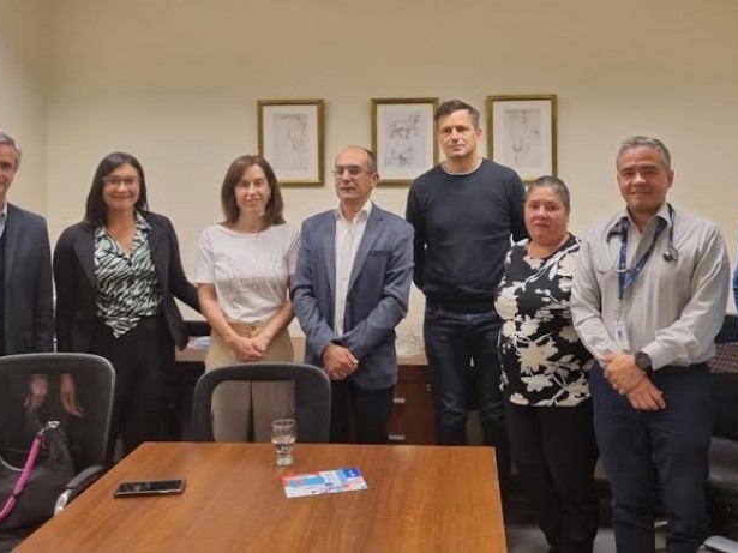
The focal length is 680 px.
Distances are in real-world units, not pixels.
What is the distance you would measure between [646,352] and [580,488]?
0.66 metres

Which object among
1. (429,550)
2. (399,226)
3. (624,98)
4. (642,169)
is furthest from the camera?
(624,98)

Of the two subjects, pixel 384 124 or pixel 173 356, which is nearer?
pixel 173 356

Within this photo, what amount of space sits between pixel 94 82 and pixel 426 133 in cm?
198

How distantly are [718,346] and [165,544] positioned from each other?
2459 millimetres

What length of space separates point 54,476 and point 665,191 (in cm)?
207

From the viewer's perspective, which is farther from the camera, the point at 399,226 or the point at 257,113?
the point at 257,113

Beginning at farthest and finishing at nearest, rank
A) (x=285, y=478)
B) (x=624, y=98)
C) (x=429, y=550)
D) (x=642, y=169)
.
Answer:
(x=624, y=98) > (x=642, y=169) > (x=285, y=478) > (x=429, y=550)

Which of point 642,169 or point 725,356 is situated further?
point 725,356

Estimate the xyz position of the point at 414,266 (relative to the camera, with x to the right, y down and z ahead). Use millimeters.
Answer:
(198, -41, 2918)

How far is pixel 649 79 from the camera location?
12.1 ft

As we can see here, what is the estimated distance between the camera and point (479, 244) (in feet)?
8.98

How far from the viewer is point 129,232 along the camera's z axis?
2733 mm

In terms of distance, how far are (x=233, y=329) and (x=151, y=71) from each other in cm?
210

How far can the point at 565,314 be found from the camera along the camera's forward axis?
2.33 m

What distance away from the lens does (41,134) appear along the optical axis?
406 centimetres

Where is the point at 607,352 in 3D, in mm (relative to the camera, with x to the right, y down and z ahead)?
(750, 237, 2095)

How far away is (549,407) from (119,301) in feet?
5.43

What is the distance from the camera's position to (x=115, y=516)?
58.3 inches

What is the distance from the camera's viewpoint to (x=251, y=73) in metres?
3.96

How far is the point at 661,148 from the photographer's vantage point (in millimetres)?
2091

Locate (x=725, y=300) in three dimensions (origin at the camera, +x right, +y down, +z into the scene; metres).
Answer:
(1.11, 0.08, 2.07)

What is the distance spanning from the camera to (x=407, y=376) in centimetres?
324
